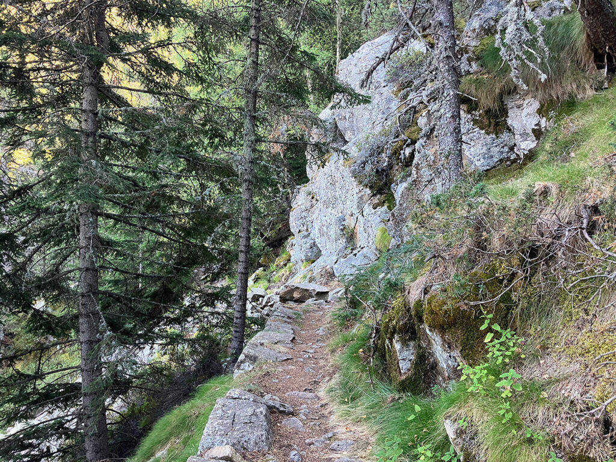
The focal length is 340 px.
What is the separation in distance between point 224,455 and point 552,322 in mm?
3079

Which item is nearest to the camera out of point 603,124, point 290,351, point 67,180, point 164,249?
point 603,124

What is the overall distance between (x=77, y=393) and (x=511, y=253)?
8.83 m

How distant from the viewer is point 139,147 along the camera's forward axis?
26.0 feet

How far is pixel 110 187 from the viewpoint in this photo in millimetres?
6820

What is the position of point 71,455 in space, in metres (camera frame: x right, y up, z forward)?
(-5.11, -4.86, 7.42)

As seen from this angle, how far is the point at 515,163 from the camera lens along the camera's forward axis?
693 cm

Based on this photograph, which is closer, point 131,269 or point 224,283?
point 131,269

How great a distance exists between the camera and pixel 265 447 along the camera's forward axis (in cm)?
360

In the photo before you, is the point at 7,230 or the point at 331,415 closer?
the point at 331,415

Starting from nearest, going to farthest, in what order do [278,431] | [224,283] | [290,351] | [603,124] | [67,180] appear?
[278,431] → [603,124] → [67,180] → [290,351] → [224,283]

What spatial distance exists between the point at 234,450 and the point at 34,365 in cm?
2059

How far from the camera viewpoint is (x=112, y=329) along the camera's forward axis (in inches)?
323

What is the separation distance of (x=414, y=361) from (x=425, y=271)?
3.29 ft

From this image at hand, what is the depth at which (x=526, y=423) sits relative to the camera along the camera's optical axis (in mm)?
2271

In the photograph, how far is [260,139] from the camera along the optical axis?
315 inches

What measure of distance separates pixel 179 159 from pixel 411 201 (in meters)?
5.41

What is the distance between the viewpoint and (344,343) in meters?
6.26

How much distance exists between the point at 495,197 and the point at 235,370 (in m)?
5.13

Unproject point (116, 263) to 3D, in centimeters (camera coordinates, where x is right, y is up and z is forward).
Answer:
(-539, -92, 965)

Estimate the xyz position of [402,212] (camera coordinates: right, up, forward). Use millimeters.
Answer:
(2545, 509, 9219)

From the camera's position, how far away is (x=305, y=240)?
16.0 meters

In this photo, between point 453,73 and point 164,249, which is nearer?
point 453,73
